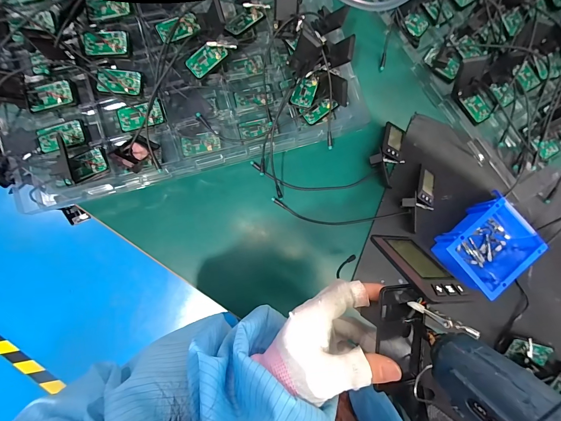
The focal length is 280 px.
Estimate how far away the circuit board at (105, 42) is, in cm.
50.2
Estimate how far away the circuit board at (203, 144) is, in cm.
55.9
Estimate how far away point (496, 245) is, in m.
0.485
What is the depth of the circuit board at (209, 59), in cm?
51.9
